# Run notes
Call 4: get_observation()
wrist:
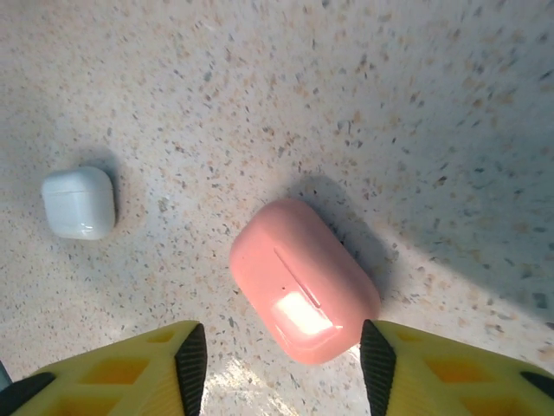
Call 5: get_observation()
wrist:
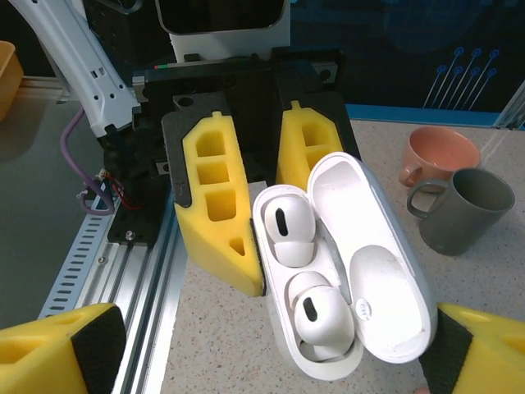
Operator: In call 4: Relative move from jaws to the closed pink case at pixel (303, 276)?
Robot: Relative to the gripper's fingertips, the closed pink case at pixel (303, 276) is positioned 0.7 centimeters right, 0.1 centimeters up and 2.6 centimeters forward.
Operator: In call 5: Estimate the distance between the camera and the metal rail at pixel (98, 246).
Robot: The metal rail at pixel (98, 246) sits 46.9 centimeters from the camera.
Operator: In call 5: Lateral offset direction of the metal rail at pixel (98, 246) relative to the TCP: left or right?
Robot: To center on the metal rail at pixel (98, 246), the arm must translate left.
